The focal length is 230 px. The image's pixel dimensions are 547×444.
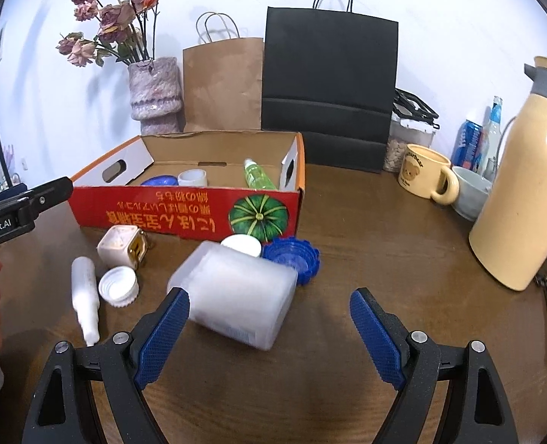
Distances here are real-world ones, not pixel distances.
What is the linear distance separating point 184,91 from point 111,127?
34.4 cm

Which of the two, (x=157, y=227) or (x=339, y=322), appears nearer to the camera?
(x=339, y=322)

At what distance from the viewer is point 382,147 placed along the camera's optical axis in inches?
15.91

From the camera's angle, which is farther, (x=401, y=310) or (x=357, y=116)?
(x=357, y=116)

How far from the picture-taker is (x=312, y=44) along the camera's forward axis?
32.7cm

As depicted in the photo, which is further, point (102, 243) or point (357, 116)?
point (357, 116)

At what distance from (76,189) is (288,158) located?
1.080 ft

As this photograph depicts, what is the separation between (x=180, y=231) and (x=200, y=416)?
0.188 metres

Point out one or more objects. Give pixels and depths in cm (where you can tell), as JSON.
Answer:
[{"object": "cream thermos", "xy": [528, 180]}, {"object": "red box", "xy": [183, 211], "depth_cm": 22.5}, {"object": "frosted container", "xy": [236, 294], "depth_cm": 15.0}]

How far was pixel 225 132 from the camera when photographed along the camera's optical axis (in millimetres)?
389

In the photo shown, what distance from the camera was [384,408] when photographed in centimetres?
10.9

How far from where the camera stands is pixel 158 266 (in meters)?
0.215

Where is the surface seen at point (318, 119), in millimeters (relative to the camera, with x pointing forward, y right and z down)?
(403, 85, -193)

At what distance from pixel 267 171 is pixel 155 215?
225 millimetres

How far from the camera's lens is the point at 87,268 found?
0.171 metres

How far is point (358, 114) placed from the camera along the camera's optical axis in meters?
0.382

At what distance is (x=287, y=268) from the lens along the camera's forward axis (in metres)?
0.174

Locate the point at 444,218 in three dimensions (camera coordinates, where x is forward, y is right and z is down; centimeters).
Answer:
(30.9, 28.1, -0.6)
